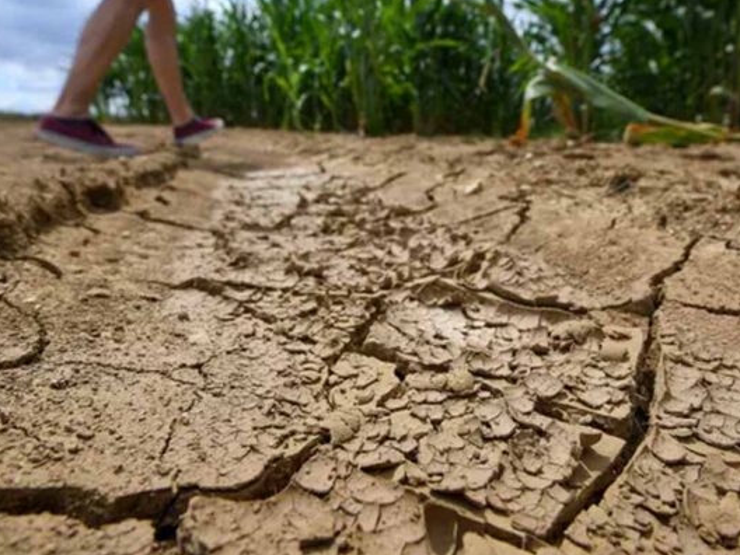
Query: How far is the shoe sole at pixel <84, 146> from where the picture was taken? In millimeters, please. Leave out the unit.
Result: 1909
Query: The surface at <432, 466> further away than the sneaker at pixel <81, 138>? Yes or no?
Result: no
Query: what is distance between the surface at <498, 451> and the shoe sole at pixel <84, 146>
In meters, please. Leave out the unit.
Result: 1.541
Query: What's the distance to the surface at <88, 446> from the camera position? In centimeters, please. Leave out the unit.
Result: 80.1
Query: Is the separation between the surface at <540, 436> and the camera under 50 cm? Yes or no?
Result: no
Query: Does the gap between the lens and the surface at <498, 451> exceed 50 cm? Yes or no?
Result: yes
